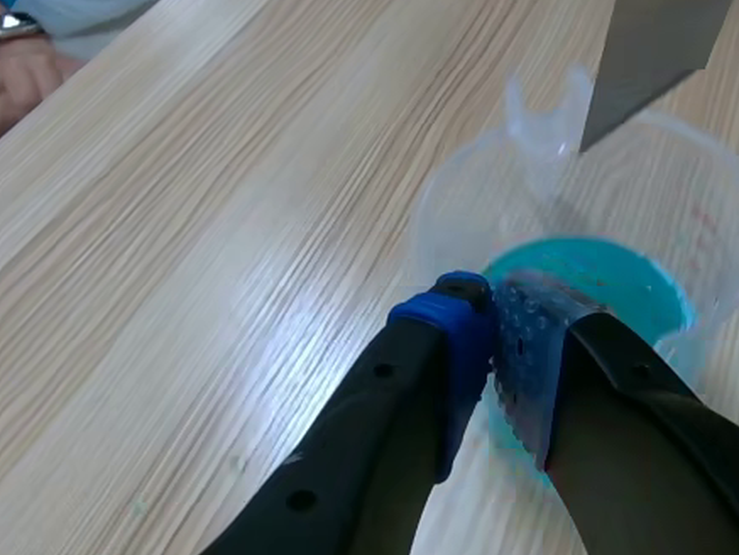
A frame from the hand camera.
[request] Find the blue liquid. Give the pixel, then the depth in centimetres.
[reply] (594, 278), 22.7 centimetres
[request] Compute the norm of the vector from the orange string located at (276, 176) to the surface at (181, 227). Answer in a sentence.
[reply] This photo doesn't show any orange string.
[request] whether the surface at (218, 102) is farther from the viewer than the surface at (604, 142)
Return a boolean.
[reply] true
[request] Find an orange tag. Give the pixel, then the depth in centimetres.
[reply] I don't see an orange tag.
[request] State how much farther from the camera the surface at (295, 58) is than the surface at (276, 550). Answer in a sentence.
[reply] Relative to the surface at (276, 550), the surface at (295, 58) is further back by 32.9 centimetres.
